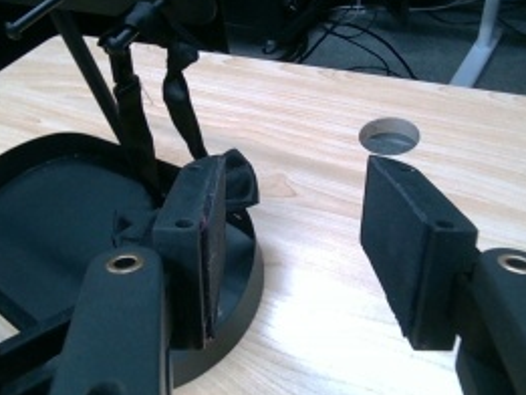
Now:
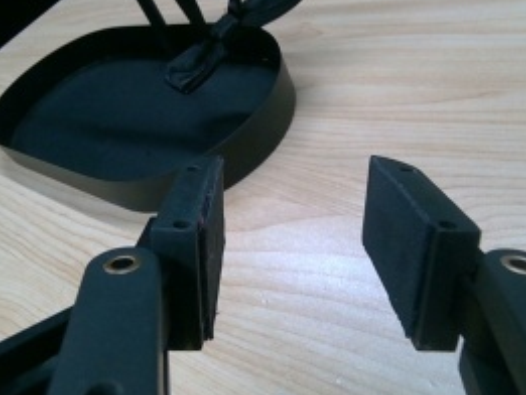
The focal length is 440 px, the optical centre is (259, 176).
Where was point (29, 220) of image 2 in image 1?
out of view
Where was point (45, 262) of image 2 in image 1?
out of view
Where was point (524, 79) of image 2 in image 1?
hidden
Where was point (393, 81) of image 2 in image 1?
[359, 284]
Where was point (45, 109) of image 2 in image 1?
[2, 208]
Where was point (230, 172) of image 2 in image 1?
[192, 371]
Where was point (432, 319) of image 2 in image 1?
on the gripper
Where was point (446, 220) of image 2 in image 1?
on the gripper
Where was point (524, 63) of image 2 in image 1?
hidden
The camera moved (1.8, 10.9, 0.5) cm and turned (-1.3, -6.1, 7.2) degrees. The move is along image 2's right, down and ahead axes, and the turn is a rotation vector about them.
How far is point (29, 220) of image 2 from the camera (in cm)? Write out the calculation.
In image 1: out of view, so can't triangulate
Depth ≈ 30.5 cm
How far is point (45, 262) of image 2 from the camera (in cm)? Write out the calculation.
In image 1: out of view, so can't triangulate
Depth ≈ 26.8 cm
